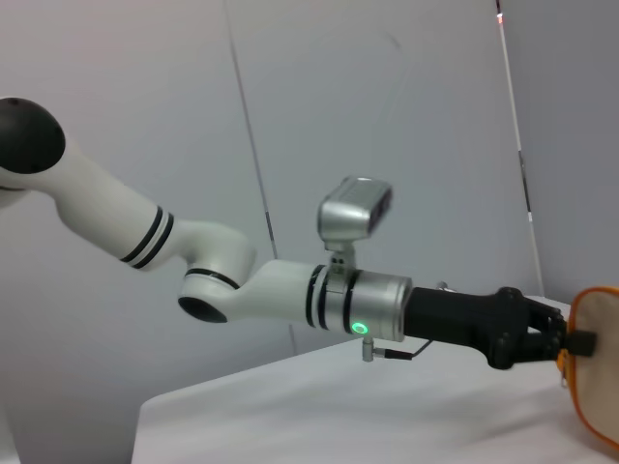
**Question:** What's the depth to the spot at pixel <3, 110>? A rough figure will do. Reply in plain English.
**Answer:** Estimated at 473 millimeters.

**Question:** What's the depth to the spot at pixel <604, 135>? A rough figure will do. Reply in plain English.
**Answer:** Estimated at 753 millimeters.

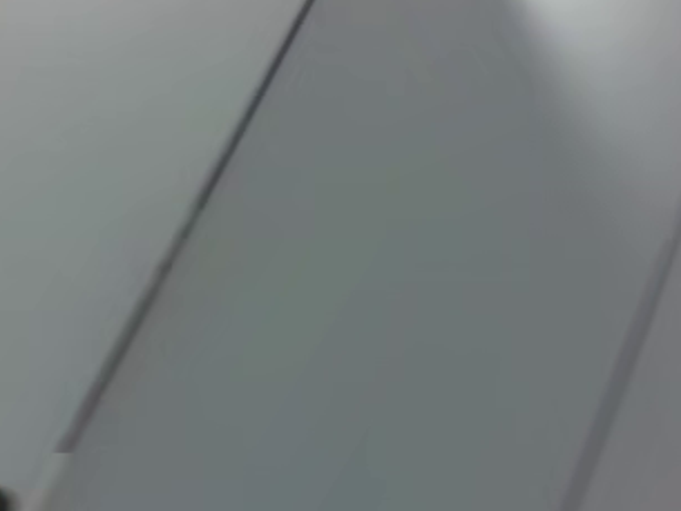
**Question:** What's the depth to the spot at pixel <539, 420>? A rough figure will do. Reply in plain English.
**Answer:** Estimated at 694 millimeters.

**Question:** What's the depth to the spot at pixel <601, 195>? A rough figure will do. Reply in plain English.
**Answer:** Estimated at 764 millimeters.

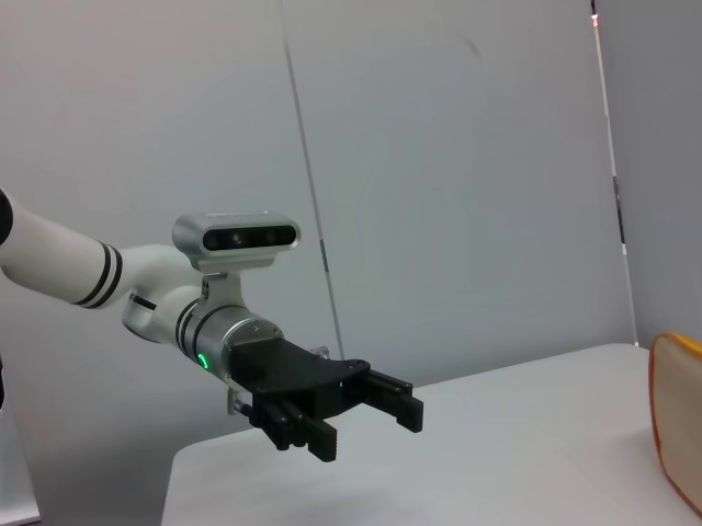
**Question:** What's the depth to the spot at pixel <201, 49>? A rough figure will do. Reply in plain English.
**Answer:** Estimated at 815 millimeters.

**Question:** What's the depth to the spot at pixel <661, 69>? A rough figure will do. Reply in plain English.
**Answer:** Estimated at 793 millimeters.

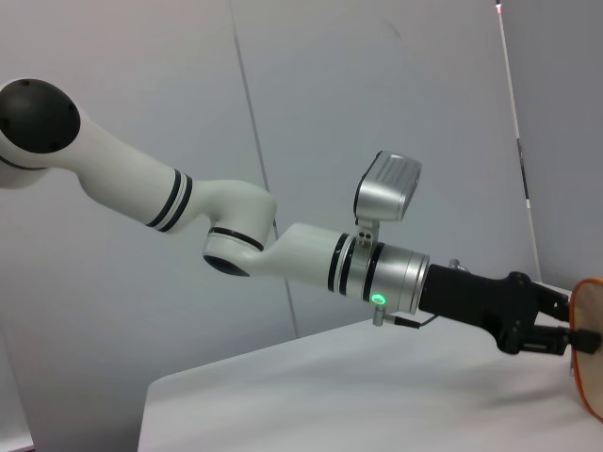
**Question:** What's the depth to the spot at pixel <437, 15>? A rough figure will do. Reply in plain English.
**Answer:** Estimated at 893 millimeters.

**Question:** What's the depth to the spot at pixel <481, 253>? A rough figure will do. Reply in plain English.
**Answer:** Estimated at 944 millimeters.

